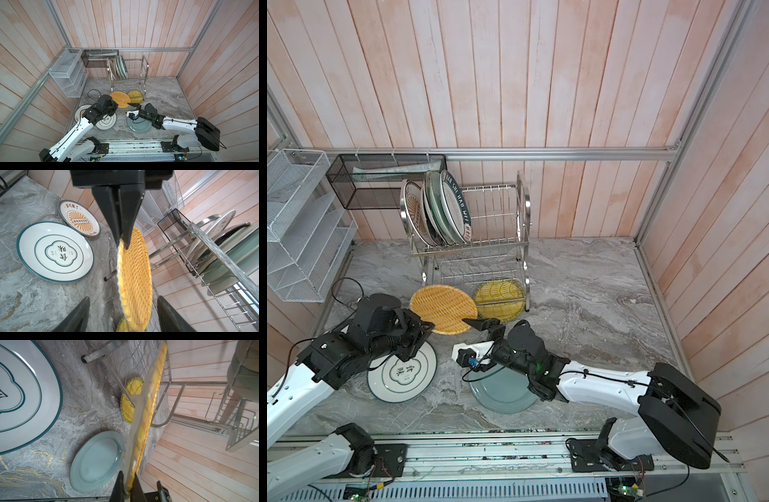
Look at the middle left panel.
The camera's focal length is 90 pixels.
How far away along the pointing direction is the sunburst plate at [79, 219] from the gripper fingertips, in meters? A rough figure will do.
Roughly 0.40 meters ahead of the tips.

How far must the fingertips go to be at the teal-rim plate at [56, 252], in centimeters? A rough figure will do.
Around 27 centimeters to the teal-rim plate at [56, 252].

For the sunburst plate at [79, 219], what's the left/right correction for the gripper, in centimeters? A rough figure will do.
I'd say 20 centimeters left.

